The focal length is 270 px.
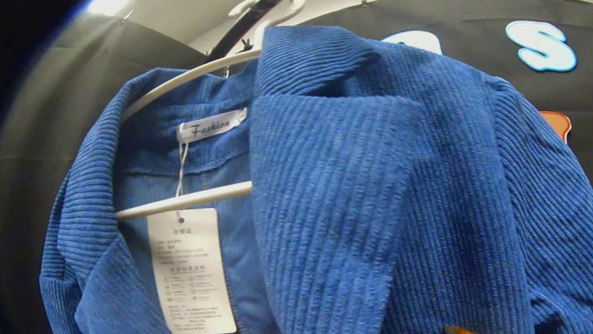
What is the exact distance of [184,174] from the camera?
7.32 inches

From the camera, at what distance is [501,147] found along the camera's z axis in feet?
0.361

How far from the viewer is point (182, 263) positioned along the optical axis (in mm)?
162

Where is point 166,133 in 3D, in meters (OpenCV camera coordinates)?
(-0.102, -0.034, 0.188)

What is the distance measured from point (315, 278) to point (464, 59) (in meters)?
0.773

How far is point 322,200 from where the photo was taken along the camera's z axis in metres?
0.086

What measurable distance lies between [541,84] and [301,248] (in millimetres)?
739

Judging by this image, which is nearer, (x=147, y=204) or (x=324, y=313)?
(x=324, y=313)

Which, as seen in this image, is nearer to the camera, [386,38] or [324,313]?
[324,313]

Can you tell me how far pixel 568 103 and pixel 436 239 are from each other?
67.2cm

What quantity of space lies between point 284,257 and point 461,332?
0.095 m

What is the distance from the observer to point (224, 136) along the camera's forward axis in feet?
0.636

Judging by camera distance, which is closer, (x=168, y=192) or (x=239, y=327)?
(x=239, y=327)

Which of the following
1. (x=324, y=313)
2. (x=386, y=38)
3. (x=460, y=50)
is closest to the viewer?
(x=324, y=313)

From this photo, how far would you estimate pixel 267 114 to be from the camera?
11.0cm

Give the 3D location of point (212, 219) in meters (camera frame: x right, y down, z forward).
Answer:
(-0.060, 0.037, 0.175)

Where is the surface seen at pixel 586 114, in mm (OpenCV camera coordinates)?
(653, -210, 336)

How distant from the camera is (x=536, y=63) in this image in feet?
1.442

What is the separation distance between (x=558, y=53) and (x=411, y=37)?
1.496 feet

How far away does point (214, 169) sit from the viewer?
187 mm

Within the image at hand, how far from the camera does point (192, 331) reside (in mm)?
137

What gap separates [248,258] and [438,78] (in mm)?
169

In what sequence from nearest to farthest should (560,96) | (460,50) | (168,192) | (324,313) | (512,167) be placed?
(324,313) → (512,167) → (168,192) → (560,96) → (460,50)
